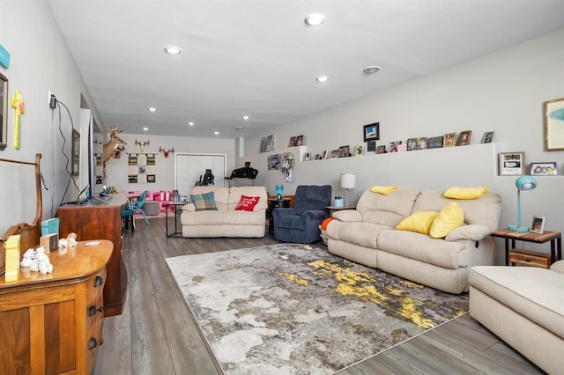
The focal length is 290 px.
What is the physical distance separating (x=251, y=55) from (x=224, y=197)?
3258 mm

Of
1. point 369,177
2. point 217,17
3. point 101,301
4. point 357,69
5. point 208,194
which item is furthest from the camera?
point 208,194

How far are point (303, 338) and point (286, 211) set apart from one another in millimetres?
3365

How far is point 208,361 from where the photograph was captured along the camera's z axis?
5.69 feet

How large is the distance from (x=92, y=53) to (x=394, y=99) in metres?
4.05

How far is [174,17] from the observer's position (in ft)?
8.33

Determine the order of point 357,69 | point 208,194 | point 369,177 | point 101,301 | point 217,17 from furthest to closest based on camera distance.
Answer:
1. point 208,194
2. point 369,177
3. point 357,69
4. point 217,17
5. point 101,301

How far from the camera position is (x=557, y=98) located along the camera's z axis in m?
2.88

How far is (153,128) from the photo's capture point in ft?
26.2

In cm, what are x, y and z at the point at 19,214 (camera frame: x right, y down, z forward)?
(-152, 16, 169)

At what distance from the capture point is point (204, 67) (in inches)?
145

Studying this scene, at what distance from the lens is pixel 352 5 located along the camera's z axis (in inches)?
93.6

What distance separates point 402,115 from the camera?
4414mm

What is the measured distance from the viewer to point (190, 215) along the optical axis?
5254 millimetres

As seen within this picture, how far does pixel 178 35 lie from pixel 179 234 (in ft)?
12.3

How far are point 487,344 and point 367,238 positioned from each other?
1.59 metres

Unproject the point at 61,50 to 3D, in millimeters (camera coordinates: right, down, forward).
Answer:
(-2077, -1290, 2742)

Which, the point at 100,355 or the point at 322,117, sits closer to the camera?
the point at 100,355

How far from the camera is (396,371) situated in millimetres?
1627

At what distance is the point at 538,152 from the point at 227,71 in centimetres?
366

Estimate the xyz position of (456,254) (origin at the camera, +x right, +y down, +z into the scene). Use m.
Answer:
(1.55, 0.60, 2.60)

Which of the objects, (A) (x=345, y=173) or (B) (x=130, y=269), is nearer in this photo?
(B) (x=130, y=269)
